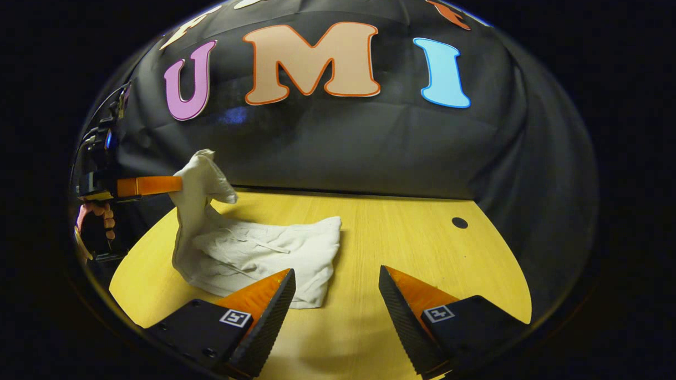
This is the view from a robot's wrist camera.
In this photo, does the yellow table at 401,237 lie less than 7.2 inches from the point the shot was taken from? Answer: No.
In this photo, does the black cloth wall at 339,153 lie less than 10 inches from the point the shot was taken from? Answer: No.
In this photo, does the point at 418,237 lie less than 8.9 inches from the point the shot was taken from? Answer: No.
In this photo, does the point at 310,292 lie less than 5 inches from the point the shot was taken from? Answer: No.
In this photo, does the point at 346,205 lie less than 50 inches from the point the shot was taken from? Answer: Yes.
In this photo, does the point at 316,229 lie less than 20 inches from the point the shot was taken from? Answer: Yes.
